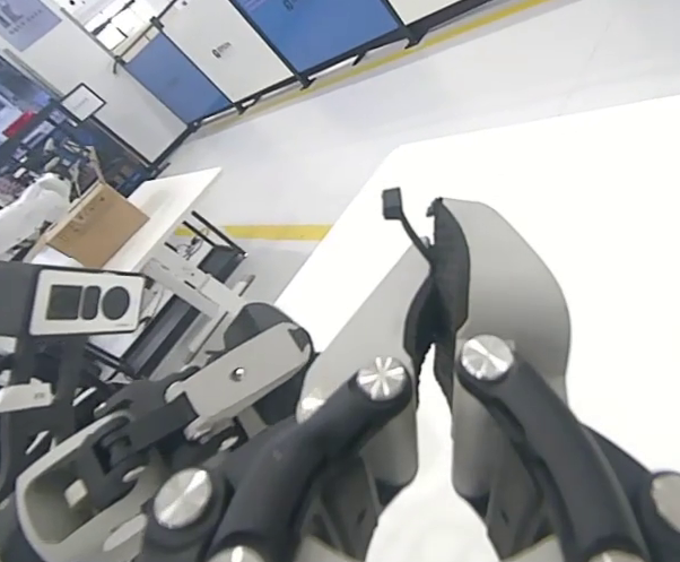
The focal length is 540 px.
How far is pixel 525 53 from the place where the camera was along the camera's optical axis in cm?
201.1

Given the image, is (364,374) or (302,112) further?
(302,112)

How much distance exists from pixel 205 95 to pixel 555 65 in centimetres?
368.5

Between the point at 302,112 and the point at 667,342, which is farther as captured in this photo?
the point at 302,112

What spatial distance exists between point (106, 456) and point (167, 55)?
4947 millimetres

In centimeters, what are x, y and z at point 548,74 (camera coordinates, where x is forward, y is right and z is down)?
(180.1, 83.1, -81.1)

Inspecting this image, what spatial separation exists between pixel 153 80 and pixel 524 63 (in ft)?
13.256

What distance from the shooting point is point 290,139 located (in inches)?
130.87

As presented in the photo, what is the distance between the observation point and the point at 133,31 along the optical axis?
504.3 cm

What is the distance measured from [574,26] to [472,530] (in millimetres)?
2152

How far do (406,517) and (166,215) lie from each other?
1.457 meters

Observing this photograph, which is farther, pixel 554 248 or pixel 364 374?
pixel 554 248

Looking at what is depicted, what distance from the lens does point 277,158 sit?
3261 millimetres

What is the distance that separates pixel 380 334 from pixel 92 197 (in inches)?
69.39

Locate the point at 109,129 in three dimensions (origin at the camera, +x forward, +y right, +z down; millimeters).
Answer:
(4980, -1958, -1397)

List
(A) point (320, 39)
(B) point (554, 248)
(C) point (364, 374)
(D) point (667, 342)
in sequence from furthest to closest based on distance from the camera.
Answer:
(A) point (320, 39), (B) point (554, 248), (D) point (667, 342), (C) point (364, 374)

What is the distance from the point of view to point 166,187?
75.12 inches

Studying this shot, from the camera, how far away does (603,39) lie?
5.529 ft

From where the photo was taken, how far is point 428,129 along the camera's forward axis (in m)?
2.191

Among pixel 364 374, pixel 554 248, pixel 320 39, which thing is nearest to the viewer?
pixel 364 374

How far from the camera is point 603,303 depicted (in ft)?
1.142

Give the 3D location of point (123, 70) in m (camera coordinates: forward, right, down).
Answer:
(5.108, -1.907, -1.998)

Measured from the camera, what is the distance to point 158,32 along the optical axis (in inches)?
172.37
